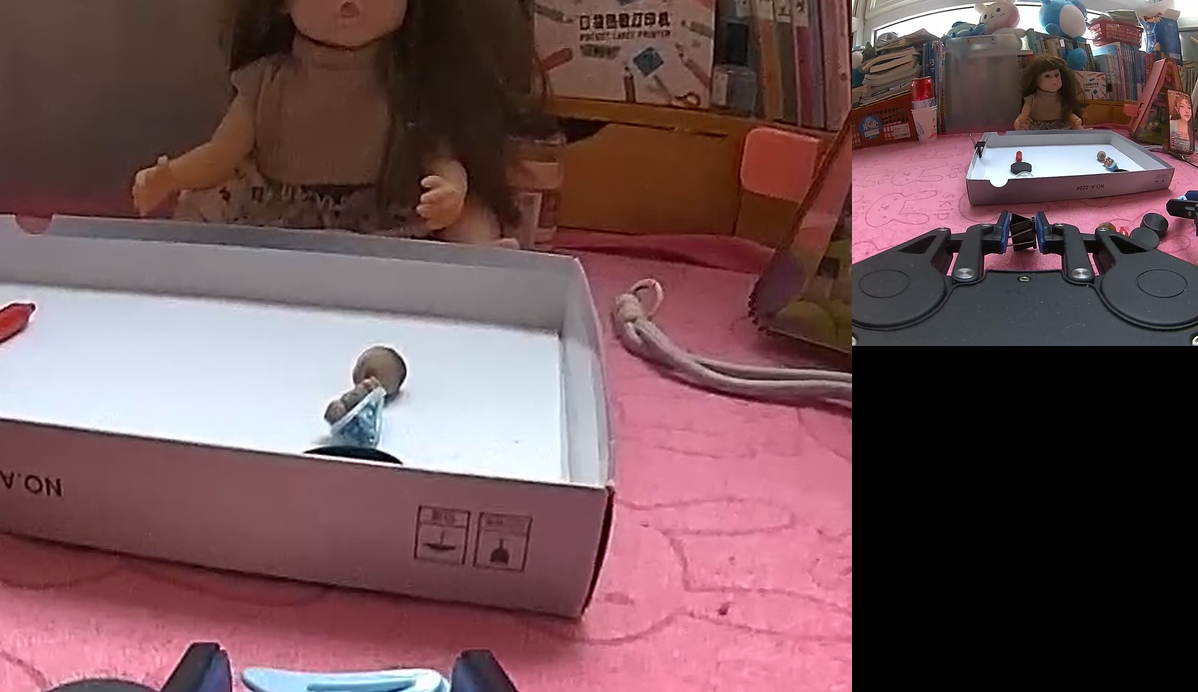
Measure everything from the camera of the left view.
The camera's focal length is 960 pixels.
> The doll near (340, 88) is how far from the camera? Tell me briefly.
About 53.2 cm from the camera.
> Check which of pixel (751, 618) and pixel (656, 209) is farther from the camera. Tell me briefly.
Pixel (656, 209) is further away.
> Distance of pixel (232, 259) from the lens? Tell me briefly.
Maybe 44.9 cm.
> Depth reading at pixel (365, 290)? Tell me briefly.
It's 44.6 cm away.
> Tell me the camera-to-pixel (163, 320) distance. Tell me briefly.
Its depth is about 41.3 cm.
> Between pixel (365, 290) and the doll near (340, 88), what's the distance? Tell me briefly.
Looks like 14.8 cm.
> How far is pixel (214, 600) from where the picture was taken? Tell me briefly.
Depth: 22.7 cm.
